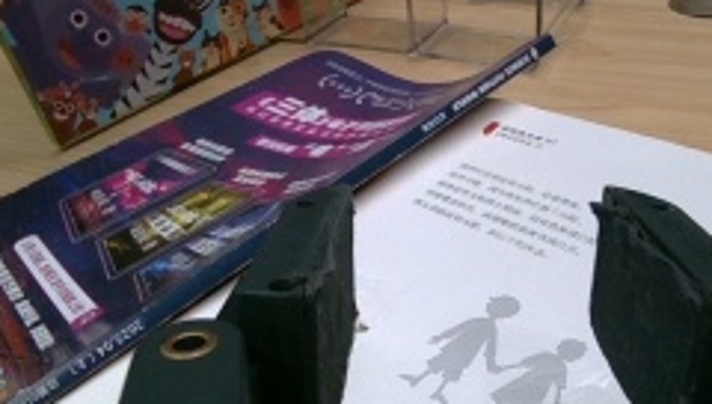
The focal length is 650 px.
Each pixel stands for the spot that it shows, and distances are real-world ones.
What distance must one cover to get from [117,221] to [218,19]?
178 millimetres

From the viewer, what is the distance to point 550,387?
15.0cm

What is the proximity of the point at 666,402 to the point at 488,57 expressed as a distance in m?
0.33

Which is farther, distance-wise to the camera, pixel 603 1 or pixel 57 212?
pixel 603 1

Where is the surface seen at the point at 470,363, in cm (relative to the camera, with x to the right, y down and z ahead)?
(2.9, 4.1, 15.9)

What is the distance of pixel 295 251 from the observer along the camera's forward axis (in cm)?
8.4

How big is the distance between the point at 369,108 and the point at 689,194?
0.18 meters

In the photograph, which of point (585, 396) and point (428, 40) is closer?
point (585, 396)

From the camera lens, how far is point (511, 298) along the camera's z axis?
17.4 cm

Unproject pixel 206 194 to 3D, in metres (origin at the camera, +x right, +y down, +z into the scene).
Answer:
(-0.065, -0.003, 0.295)

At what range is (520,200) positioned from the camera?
0.686 feet

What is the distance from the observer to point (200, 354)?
0.07 meters

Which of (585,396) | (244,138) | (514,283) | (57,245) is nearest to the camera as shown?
(585,396)

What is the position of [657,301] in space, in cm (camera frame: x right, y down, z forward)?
(3.9, 1.3, 7.9)

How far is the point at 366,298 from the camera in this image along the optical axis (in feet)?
0.61

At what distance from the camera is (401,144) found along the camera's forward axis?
23.9 centimetres

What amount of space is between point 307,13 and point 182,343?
413 millimetres

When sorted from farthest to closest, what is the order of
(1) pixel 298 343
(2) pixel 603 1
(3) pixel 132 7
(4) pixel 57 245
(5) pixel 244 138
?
1. (2) pixel 603 1
2. (3) pixel 132 7
3. (5) pixel 244 138
4. (4) pixel 57 245
5. (1) pixel 298 343

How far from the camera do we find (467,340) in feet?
0.54

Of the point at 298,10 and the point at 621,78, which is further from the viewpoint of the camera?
the point at 298,10

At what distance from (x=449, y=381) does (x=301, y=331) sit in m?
0.09

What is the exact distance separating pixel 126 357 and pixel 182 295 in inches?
0.91

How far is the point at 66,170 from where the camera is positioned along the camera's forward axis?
13.22 inches
